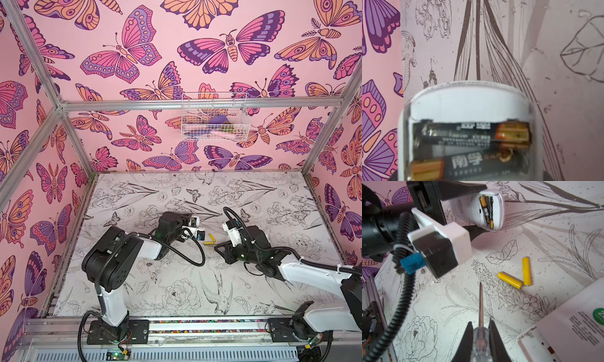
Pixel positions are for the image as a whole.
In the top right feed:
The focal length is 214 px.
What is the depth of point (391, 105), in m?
0.44
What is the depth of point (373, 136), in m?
0.42
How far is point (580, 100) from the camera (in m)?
0.11
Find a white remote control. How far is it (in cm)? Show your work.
Position in the image: (464, 103)
Edge pixels: (398, 168), (541, 168)
Span in pixels = 541 - 398 = 143 px
Physical span ≈ 5.5 cm
Depth = focal length · physical span / span in pixels = 214 · 5.5 / 143 = 8.2 cm
